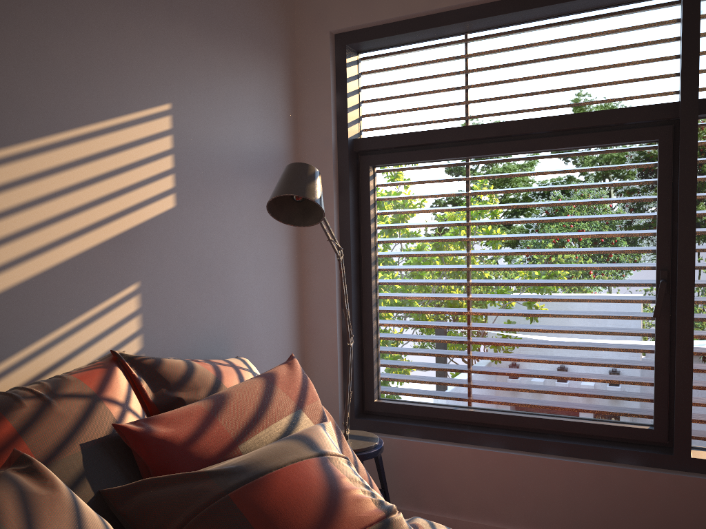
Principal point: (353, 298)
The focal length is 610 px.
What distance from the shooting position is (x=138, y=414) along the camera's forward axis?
1699 millimetres

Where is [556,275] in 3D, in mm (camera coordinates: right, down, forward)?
(893, -98, 2686)

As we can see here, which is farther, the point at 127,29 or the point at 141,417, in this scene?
the point at 127,29

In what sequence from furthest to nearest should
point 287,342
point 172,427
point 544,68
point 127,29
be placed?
point 287,342
point 544,68
point 127,29
point 172,427

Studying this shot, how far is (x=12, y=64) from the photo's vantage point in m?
1.69

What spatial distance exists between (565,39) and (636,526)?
2.04 m

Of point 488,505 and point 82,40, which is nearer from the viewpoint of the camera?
point 82,40

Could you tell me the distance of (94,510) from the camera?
138 cm

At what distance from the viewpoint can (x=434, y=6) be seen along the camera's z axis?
266cm

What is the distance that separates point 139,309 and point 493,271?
1560 mm

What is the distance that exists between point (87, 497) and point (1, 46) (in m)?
1.22

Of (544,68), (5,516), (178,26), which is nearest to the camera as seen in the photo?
(5,516)

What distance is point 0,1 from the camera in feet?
5.43

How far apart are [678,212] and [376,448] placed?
1513 mm

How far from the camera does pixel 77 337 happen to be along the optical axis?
1.89 metres

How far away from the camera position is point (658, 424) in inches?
98.6

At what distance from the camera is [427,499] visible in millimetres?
2861

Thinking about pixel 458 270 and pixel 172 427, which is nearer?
pixel 172 427

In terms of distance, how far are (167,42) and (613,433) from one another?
236 cm

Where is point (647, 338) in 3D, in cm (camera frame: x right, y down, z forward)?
(123, 17, 254)

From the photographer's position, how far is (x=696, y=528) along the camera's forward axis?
236 centimetres

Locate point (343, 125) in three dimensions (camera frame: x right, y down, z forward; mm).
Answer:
(-45, -838, 2953)

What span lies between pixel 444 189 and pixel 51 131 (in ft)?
5.60
